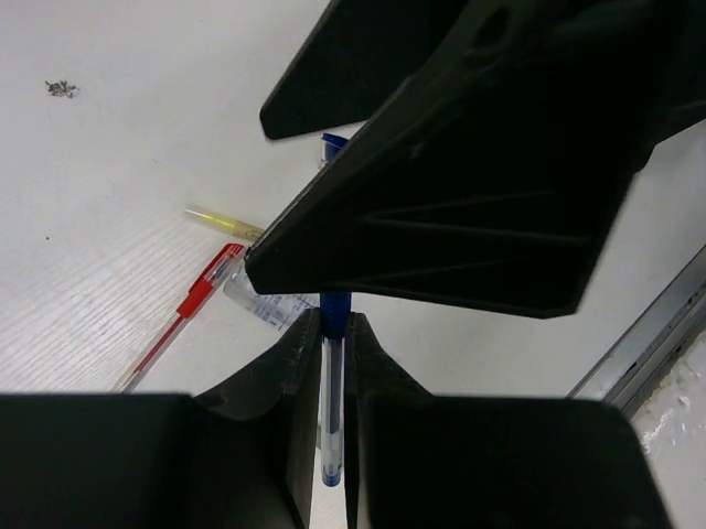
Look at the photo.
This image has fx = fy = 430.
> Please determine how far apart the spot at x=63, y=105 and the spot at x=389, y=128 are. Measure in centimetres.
approximately 34.1 cm
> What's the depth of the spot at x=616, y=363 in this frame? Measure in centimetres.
approximately 36.0 cm
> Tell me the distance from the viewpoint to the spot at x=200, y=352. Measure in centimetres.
approximately 30.7 cm
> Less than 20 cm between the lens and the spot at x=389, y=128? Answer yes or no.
yes
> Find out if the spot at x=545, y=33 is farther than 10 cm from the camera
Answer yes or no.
no
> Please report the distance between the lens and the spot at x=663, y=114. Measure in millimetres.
approximately 64 mm
